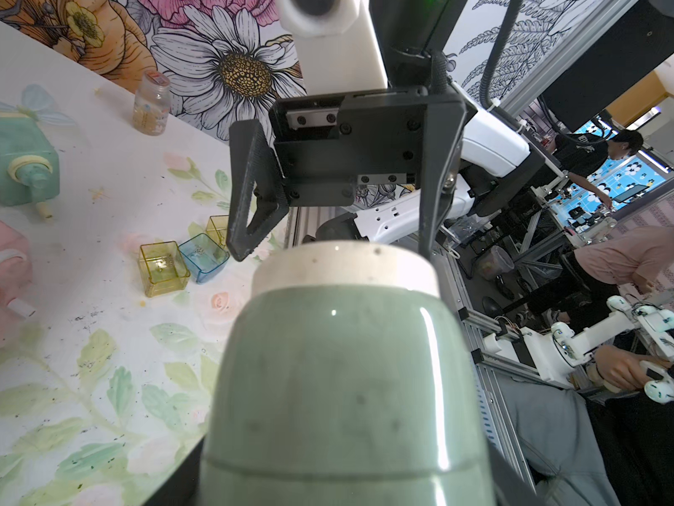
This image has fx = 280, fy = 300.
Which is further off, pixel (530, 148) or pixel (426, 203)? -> Pixel (530, 148)
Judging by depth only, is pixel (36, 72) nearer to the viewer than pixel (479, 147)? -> No
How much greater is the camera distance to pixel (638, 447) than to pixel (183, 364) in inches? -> 13.7 inches
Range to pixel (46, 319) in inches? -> 12.5 inches
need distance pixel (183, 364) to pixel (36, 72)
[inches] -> 20.4 inches
